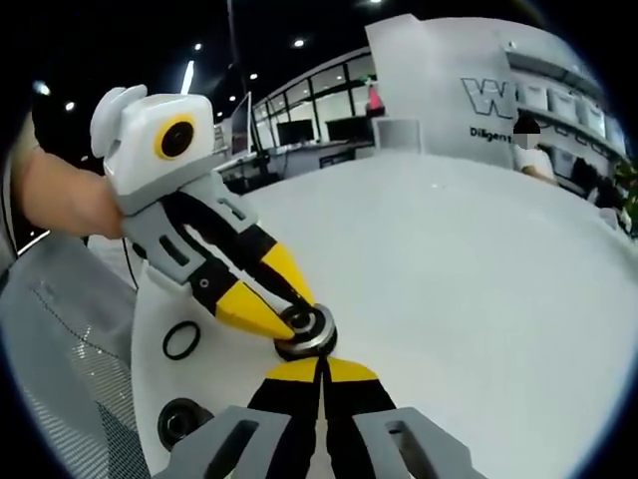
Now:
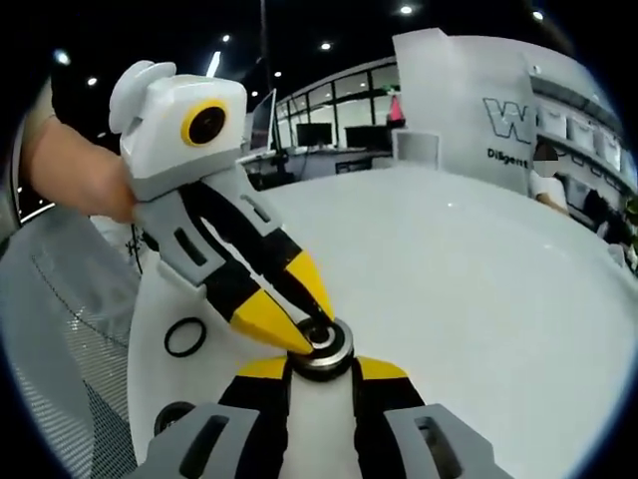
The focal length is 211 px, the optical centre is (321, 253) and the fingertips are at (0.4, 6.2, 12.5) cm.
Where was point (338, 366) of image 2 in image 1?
[321, 348]
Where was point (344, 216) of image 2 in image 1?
[324, 207]
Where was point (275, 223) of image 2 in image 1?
[250, 219]
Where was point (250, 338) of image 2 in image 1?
[236, 330]
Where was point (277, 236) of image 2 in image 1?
[253, 231]
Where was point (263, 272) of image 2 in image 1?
[245, 267]
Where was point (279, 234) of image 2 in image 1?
[255, 229]
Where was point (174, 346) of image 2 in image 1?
[172, 350]
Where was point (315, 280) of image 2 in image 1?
[291, 269]
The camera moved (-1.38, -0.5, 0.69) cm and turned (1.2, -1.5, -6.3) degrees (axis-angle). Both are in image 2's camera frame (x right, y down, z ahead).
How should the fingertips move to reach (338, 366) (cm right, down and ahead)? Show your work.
Same point in image 1: (321, 348)
Lens distortion: too large to triangulate
Depth ≈ 11.2 cm
Right of the camera ≈ 1.0 cm
Down from the camera ≈ 6.6 cm
From the fingertips = (right, down, depth) - fingertips = (1.0, 6.6, 11.2) - (0.4, 6.2, 12.5) = (0.6, 0.4, -1.3) cm
Between the fingers? yes
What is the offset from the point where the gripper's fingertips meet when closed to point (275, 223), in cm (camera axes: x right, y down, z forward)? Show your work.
Same point in image 1: (250, 219)
Lens distortion: too large to triangulate
Depth ≈ 13.4 cm
Right of the camera = (x - centre x) × depth / focal length = (275 - 321) × 13.4 / 211 = -2.9 cm
Down from the camera = (y - centre y) × depth / focal length = (223 - 253) × 13.4 / 211 = -1.9 cm
From the fingertips = (right, down, depth) - fingertips = (-2.9, -1.9, 13.4) - (0.4, 6.2, 12.5) = (-3.3, -8.1, 0.9) cm
Between the fingers? no
